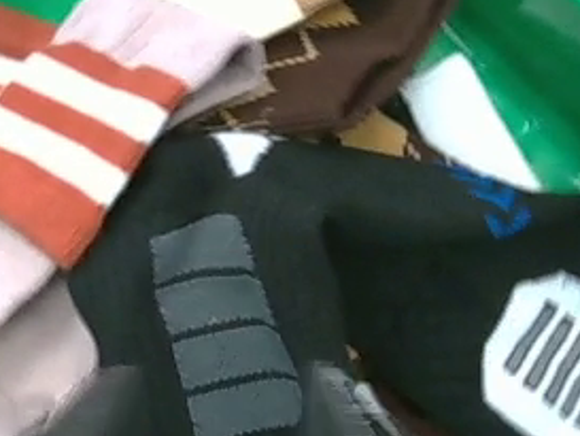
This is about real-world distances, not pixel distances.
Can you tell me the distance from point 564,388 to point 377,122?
9.2 cm

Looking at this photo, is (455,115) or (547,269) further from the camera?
(455,115)

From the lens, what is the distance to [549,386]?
23.7 cm

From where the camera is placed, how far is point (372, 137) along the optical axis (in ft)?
0.799

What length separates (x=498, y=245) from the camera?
22.3 centimetres

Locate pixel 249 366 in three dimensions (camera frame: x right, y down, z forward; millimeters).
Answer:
(-11, 38, 212)

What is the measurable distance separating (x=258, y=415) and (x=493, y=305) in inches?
2.80

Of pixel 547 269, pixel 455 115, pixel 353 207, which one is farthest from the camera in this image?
pixel 455 115

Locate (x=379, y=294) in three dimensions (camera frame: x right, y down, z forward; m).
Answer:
(0.023, 0.020, 0.216)

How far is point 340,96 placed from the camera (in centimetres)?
22.6

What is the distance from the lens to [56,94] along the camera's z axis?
0.790 feet

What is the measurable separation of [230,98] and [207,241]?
4.1cm

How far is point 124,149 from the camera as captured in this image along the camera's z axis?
21.6 cm

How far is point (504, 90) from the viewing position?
278 millimetres

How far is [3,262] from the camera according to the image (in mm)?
229

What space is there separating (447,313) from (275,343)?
0.048 meters

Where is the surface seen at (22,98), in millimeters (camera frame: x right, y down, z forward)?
(-79, -35, 244)

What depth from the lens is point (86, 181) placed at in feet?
0.713

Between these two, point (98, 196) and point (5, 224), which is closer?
point (98, 196)

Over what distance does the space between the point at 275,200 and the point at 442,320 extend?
5.6 cm

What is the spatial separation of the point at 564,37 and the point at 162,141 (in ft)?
0.382

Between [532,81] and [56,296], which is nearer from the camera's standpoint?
[56,296]

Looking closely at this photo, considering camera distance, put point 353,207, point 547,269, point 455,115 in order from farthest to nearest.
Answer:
point 455,115 → point 547,269 → point 353,207
